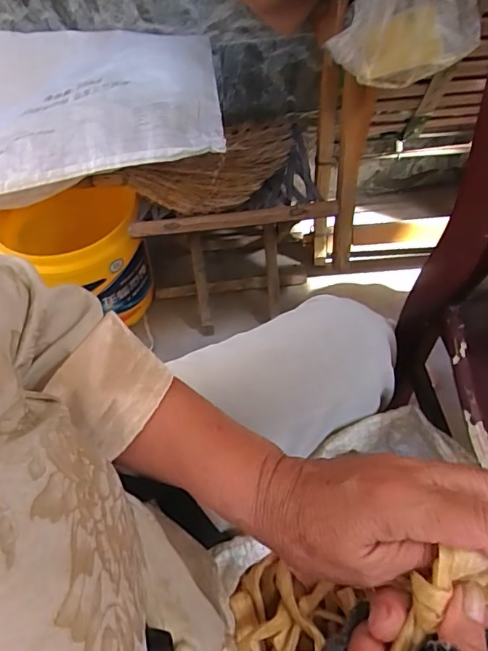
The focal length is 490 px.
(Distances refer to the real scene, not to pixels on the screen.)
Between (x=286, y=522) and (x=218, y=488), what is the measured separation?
0.042 metres

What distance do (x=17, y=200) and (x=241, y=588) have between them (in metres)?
0.618

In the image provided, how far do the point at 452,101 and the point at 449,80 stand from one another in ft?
0.199

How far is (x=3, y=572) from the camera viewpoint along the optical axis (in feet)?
0.420

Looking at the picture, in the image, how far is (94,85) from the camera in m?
0.747

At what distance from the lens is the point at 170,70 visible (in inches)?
29.19

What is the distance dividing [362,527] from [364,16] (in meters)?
0.607

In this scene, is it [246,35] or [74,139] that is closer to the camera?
[74,139]

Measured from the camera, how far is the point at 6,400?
7.41 inches

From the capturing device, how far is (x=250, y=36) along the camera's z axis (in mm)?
831

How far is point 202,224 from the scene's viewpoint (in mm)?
723

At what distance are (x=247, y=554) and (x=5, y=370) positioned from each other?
1.063ft

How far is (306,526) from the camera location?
0.862 ft

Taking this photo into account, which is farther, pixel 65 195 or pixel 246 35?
pixel 65 195

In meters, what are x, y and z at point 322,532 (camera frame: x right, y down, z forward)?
(0.038, 0.101, 0.257)

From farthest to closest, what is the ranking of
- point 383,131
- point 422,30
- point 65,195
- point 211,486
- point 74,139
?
point 65,195, point 383,131, point 74,139, point 422,30, point 211,486

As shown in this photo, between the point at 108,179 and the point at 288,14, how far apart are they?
387mm

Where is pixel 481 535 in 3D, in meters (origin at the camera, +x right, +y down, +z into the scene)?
(0.106, 0.093, 0.236)

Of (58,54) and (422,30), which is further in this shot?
(58,54)

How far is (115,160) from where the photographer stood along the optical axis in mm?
666

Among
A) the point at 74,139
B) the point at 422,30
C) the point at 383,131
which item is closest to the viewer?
the point at 422,30

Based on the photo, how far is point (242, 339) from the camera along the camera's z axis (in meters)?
0.459

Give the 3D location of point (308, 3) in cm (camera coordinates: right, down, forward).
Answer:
(9.1, -45.8, 65.3)
